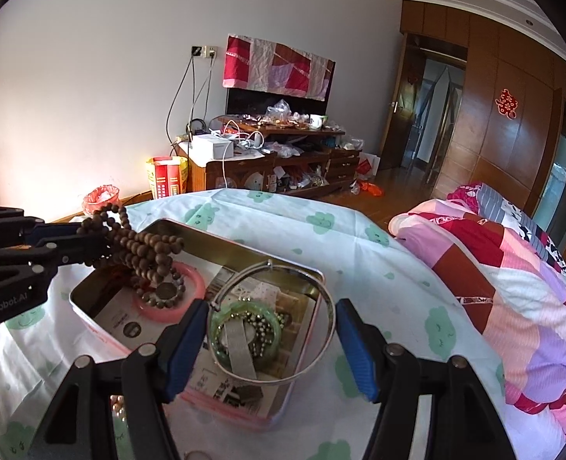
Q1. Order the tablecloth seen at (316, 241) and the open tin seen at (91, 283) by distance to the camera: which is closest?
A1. The open tin is closer.

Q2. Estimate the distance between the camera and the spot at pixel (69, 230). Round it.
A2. Maybe 4 inches.

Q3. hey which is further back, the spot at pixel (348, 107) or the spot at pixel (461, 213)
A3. The more distant is the spot at pixel (348, 107).

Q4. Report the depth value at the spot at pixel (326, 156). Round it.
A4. About 67 inches from the camera.

